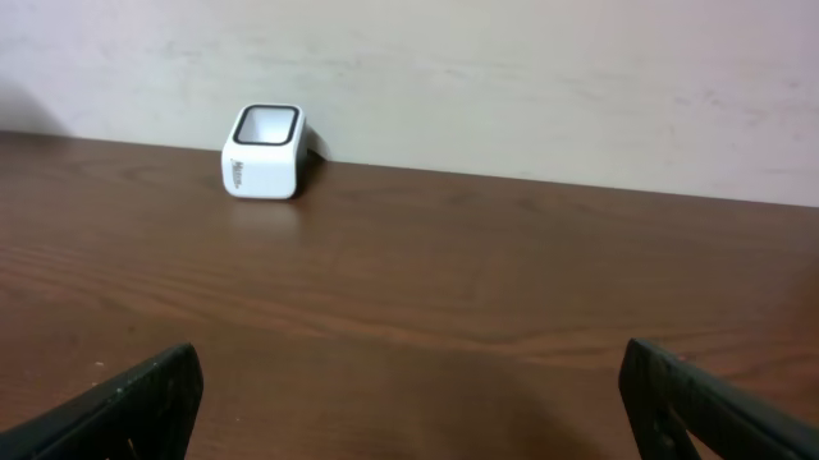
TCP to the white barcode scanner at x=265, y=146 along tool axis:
409 mm
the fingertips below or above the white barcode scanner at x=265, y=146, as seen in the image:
below
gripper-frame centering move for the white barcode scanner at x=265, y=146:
left: 167 mm; down: 43 mm
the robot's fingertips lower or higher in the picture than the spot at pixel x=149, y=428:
higher
